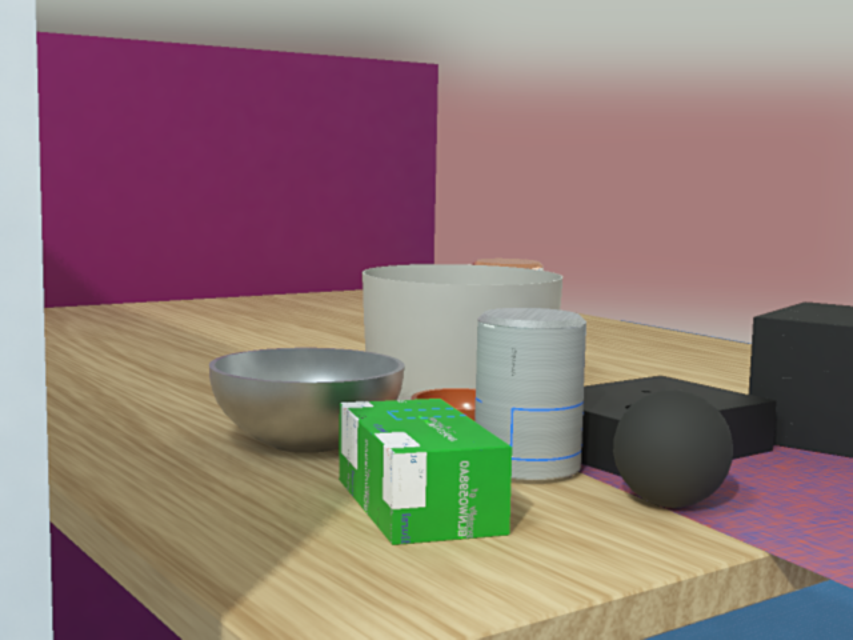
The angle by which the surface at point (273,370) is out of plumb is 14 degrees.
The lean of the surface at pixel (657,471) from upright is 10 degrees.
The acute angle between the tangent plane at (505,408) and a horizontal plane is 90 degrees.
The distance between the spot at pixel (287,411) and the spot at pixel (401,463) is 0.172 metres.
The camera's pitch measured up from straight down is 82 degrees.
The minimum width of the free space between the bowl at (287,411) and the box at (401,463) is 0.030 metres.
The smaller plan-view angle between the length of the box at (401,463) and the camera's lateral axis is 73 degrees.
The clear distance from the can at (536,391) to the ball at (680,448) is 0.038 metres.
